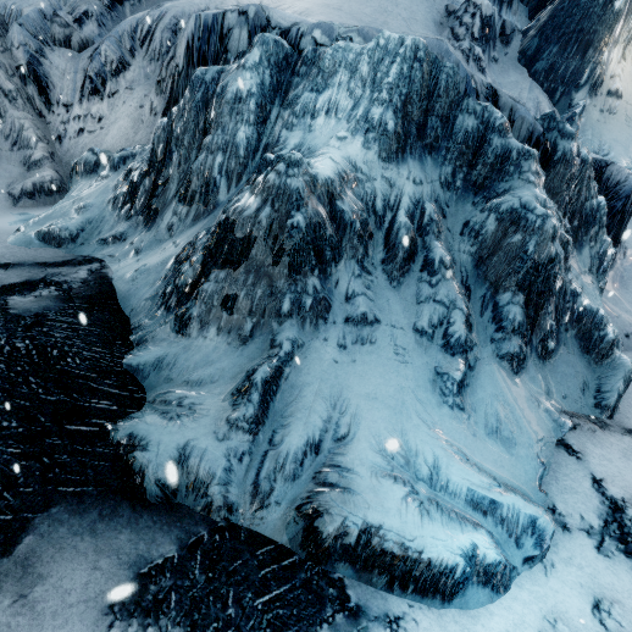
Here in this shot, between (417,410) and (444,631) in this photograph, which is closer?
(444,631)

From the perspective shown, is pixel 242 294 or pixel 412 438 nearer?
pixel 412 438

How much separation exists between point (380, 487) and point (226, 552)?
1875 millimetres

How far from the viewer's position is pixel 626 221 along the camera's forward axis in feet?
35.6

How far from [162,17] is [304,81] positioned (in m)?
6.39

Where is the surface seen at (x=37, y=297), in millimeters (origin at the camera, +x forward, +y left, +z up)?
(6612, 4605, 308)

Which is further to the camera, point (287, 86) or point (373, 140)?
point (287, 86)

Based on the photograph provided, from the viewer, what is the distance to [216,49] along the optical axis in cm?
855

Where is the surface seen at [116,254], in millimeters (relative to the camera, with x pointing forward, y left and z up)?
(8394, 4210, 1297)

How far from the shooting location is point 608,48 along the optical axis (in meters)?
14.9

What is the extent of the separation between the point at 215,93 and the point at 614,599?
1010cm

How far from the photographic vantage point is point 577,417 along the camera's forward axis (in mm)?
6903

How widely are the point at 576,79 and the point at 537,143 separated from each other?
10.5 m

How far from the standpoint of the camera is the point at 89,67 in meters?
10.4

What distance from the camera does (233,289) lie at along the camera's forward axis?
6.06 metres

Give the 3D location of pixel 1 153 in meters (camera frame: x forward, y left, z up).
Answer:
(10.21, 8.00, 4.15)

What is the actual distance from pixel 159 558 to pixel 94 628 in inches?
28.6

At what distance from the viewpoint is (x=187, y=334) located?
6237mm

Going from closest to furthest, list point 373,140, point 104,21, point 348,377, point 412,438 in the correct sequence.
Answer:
1. point 412,438
2. point 348,377
3. point 373,140
4. point 104,21

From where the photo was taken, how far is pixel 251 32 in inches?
325

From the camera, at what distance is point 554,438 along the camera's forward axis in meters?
6.45

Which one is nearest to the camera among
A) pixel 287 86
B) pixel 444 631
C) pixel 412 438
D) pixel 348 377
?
pixel 444 631

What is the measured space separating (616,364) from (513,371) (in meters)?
2.58
